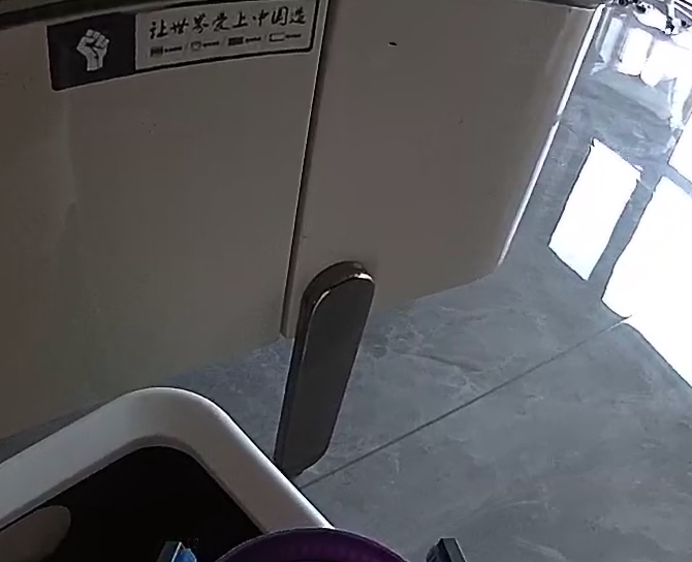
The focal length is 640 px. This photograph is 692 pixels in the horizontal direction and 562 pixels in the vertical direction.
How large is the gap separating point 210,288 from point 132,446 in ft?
0.475

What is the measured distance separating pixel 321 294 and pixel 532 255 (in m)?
0.545

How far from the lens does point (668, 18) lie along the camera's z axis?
2.619m

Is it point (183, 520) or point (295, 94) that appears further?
point (295, 94)

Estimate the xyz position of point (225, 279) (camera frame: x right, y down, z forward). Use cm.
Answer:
(-6.5, -0.2, 34.0)

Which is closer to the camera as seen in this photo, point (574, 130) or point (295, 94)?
point (295, 94)

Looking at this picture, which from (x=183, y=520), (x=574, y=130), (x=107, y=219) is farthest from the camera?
(x=574, y=130)

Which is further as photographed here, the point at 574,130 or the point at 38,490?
the point at 574,130

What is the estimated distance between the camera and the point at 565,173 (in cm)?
109.3

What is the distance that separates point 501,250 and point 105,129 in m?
0.332

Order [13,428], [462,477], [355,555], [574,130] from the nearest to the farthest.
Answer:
[355,555]
[13,428]
[462,477]
[574,130]

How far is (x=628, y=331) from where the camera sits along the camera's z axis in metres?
0.768

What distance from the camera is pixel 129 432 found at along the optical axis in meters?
0.204

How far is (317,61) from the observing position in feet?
0.924

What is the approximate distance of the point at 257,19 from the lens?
0.818ft

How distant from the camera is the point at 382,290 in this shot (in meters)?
0.431

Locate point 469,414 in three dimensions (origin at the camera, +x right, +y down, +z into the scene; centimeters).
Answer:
(12.2, 12.9, 60.6)

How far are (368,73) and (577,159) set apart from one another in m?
0.969

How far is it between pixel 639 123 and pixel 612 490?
1.160 m

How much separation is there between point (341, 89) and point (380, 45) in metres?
0.029

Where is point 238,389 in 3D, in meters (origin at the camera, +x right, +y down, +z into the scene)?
(-0.100, 0.099, 0.574)

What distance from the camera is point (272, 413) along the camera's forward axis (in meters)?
0.559

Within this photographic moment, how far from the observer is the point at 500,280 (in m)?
0.788
